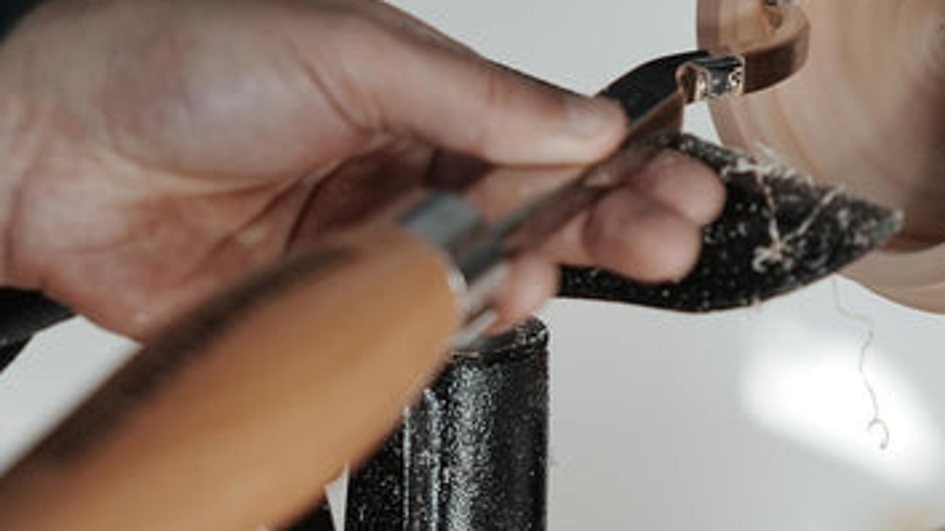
Distance of the black cylindrical housing at (463, 513) from the lens, in cm? Tell me briefly.
About 58.3 cm.
Distance from camera to the spot at (30, 262): does it exceed 100 cm?
no
For my depth test, please say which of the metal ferrule at (460, 246) and the spot at (711, 238) is the farther object. Tell me briefly.
The spot at (711, 238) sits farther back.
Estimate the distance that separates the metal ferrule at (460, 246) and the spot at (292, 142). [cm] Tell me briefly.
Close to 14.8 cm.
Determine the distance from the spot at (711, 238) to the black cylindrical housing at (463, 513). [cm] Tell me briefly.
It comes to 10.2 cm.
